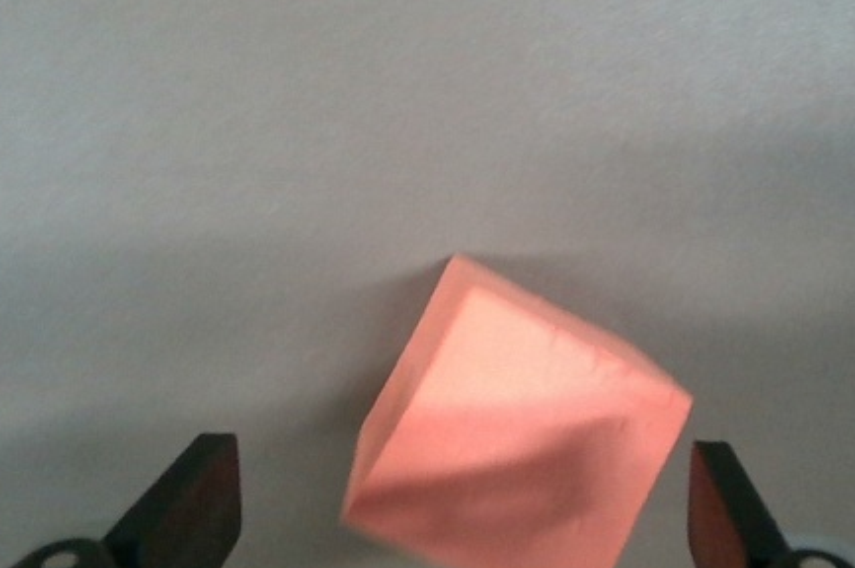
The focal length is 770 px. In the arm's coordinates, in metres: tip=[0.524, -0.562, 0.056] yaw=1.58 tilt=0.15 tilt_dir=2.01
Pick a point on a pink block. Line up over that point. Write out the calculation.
Pink block: at (518, 434)
Where the gripper would land: (465, 484)
Error right in the image ≈ 0.011 m
Error up in the image ≈ 0.011 m
Image right, in the arm's axes = (cos(yaw), sin(yaw)) = (cos(1.58), sin(1.58)) = (-0.009, 1.000)
Image up, in the arm's axes = (-sin(yaw), cos(yaw)) = (-1.000, -0.009)
Move = error right × image right + error up × image up = 0.011 × (-0.009, 1.000) + 0.011 × (-1.000, -0.009) = (-0.011, 0.011) m
Goal = tip + move = (0.524, -0.562) + (-0.011, 0.011) = (0.513, -0.551) m
Distance to move = √((-0.011)² + 0.011²) = 0.016 m
Lined up already (within 0.02 m)? 0.016 < 0.02, so yes
